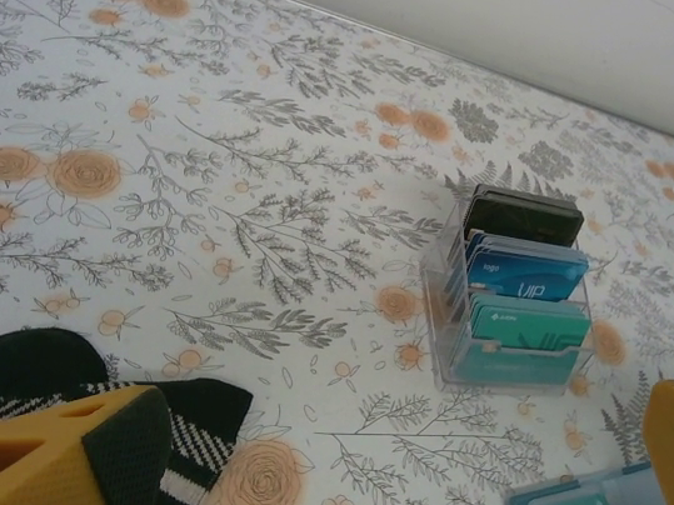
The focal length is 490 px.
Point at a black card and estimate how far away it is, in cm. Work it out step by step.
Location: (523, 215)
Opposite edges: (521, 239), (525, 193)
Size in the image = √((525 − 521)² + (239 − 193)²) = 46 px
Actual size ≈ 3.3 cm
Depth = focal length × actual size / size in the image = 490 × 3.3 / 46 = 35.2 cm
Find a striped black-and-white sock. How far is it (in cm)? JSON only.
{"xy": [188, 419], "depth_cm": 24.8}
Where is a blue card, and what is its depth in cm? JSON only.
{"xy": [525, 275], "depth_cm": 33.9}
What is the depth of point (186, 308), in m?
0.29
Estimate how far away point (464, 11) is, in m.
0.59
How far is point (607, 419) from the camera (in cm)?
36.8
